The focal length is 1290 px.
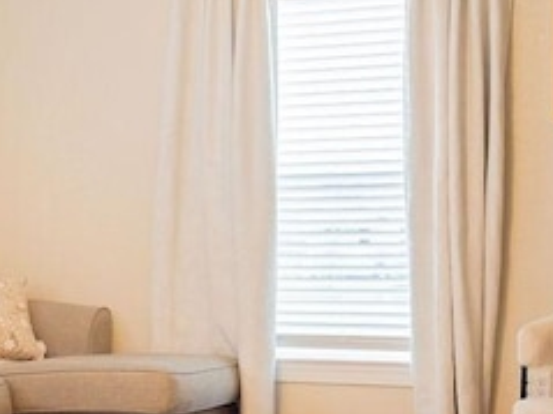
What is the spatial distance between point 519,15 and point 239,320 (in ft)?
4.99

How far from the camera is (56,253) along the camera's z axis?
212 inches

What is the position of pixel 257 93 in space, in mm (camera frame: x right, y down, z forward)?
(-74, -434, 5007)

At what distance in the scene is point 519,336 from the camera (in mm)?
4187

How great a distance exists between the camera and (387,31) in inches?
196

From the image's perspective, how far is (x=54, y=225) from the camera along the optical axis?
17.7ft

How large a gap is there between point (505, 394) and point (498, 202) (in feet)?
2.30

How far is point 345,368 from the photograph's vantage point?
491cm

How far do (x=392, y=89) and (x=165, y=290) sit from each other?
3.85 feet

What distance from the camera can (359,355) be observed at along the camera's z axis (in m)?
4.93

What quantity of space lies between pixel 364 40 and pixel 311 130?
0.40 meters

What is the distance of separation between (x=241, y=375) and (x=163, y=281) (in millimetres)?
505

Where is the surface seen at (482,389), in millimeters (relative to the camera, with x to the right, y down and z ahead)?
(739, 660, 4670)

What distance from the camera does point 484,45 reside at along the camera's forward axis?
4.75 meters

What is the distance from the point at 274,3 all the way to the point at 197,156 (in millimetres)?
657

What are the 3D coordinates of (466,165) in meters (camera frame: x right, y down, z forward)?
(0.67, -0.15, 4.70)

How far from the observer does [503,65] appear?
15.5 feet

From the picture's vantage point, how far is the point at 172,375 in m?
4.34
